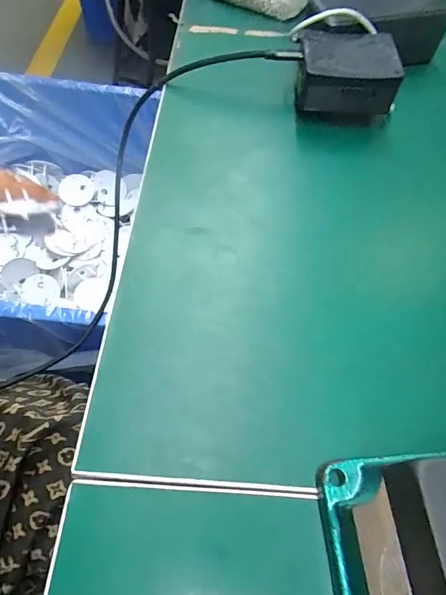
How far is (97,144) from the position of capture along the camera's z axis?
26.04 inches

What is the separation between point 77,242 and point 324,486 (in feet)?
2.084

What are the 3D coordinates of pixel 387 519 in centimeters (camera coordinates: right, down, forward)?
(6.8, 9.2, 15.9)

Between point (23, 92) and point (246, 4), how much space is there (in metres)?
0.376

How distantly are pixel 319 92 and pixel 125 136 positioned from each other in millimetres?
187

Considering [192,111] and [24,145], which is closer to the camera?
[192,111]

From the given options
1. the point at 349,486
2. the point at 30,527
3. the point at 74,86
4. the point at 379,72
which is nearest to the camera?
the point at 349,486

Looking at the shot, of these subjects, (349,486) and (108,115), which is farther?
(108,115)

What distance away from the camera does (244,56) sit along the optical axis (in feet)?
1.087

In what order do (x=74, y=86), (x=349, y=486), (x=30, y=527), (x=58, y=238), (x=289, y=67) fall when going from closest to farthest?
(x=349, y=486), (x=30, y=527), (x=289, y=67), (x=74, y=86), (x=58, y=238)

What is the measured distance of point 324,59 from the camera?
0.304 metres

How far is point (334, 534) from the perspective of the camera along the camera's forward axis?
176 millimetres

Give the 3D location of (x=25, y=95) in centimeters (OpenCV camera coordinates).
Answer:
(-30.6, -31.3, 59.7)

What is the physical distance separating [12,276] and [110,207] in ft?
0.695

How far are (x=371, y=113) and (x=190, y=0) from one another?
26.7 centimetres

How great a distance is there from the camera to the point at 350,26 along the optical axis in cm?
33.0

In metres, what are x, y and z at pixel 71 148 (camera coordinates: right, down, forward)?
(-0.261, -0.257, 0.665)

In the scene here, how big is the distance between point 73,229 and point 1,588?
56.6cm

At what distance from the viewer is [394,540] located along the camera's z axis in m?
0.156

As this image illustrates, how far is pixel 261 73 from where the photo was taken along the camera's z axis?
335 mm

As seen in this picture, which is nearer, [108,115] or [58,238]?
[108,115]

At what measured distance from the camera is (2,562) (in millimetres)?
278

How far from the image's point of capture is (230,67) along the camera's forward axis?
0.336 metres
